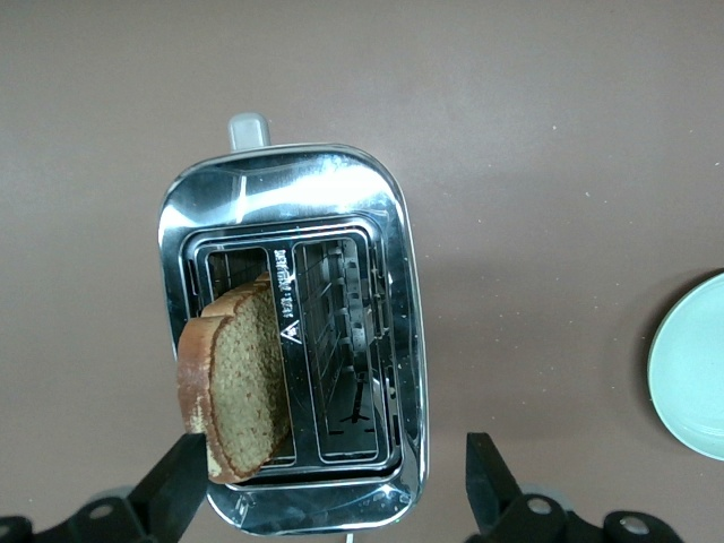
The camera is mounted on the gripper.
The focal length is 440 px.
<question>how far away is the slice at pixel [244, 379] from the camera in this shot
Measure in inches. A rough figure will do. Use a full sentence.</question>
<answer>The slice at pixel [244, 379] sits 10 in from the camera.</answer>
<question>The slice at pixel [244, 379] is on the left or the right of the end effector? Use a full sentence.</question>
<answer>Relative to the gripper, the slice at pixel [244, 379] is on the left.</answer>
